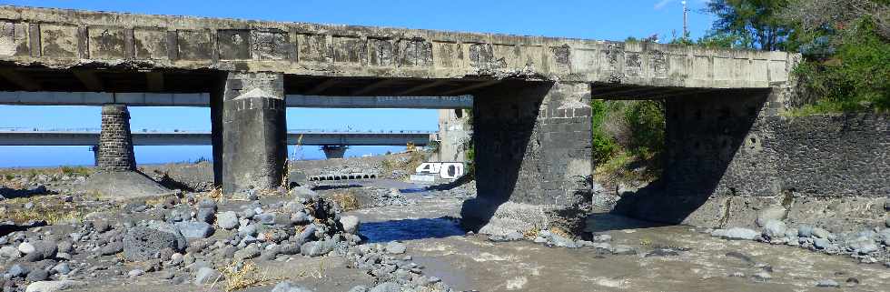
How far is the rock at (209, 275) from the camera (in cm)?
687.9
